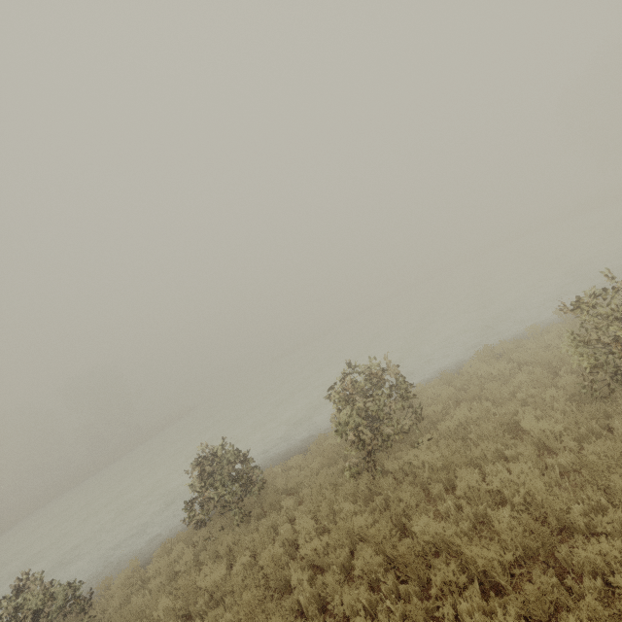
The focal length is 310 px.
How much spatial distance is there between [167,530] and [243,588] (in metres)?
7.72

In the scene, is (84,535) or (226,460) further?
(84,535)

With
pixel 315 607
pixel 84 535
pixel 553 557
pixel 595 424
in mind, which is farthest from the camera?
pixel 84 535

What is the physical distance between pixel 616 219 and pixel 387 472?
1361 inches

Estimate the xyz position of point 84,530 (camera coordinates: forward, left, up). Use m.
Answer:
(18.75, 13.68, -13.21)

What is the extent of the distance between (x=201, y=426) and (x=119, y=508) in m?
14.8

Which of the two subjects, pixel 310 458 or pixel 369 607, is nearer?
pixel 369 607

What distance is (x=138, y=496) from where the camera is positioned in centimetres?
1997

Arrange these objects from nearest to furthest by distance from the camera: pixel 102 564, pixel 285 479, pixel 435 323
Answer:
pixel 285 479 → pixel 102 564 → pixel 435 323

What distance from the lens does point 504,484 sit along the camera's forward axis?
580 centimetres

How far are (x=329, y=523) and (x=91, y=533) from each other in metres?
18.0

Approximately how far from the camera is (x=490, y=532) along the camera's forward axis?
16.2ft

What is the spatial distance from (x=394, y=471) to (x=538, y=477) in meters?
3.24

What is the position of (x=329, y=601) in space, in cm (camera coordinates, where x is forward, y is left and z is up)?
(573, -35, -535)

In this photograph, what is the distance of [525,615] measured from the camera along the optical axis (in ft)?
13.1

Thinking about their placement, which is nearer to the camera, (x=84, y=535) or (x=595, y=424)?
(x=595, y=424)

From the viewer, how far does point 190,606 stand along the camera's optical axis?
681 cm

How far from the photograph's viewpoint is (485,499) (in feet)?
18.9

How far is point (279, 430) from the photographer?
18.1 m
